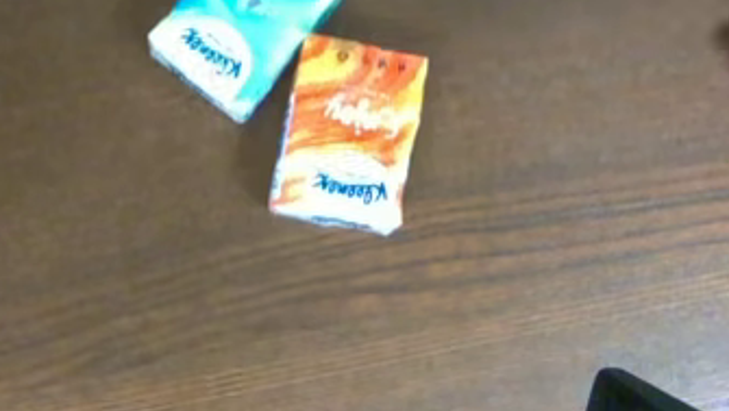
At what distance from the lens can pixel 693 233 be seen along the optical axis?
1.154 feet

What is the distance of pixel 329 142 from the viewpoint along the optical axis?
288 mm

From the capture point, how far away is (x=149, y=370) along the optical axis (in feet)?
0.926

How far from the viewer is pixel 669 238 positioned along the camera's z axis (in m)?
0.348

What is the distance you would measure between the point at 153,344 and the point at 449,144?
15.7cm

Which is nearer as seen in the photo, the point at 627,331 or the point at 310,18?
the point at 310,18

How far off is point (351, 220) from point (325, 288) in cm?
3.6

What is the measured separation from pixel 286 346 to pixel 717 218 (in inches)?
8.20

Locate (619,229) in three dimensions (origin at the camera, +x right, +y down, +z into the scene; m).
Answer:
(0.112, 0.010, 0.343)

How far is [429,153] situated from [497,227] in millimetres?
44

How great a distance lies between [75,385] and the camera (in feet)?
0.899

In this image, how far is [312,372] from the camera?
0.980ft

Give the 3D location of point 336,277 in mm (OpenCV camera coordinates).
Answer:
(-13, 30, 308)

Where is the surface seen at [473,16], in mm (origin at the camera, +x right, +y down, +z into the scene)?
(50, -91, 345)

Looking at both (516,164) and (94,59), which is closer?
(94,59)

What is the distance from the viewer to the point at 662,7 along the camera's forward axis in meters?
0.370

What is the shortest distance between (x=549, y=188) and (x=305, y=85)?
0.124 meters

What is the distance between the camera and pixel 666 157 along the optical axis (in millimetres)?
355

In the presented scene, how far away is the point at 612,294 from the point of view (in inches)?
13.27

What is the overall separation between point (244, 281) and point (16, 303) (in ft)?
0.311

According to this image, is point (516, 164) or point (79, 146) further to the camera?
point (516, 164)
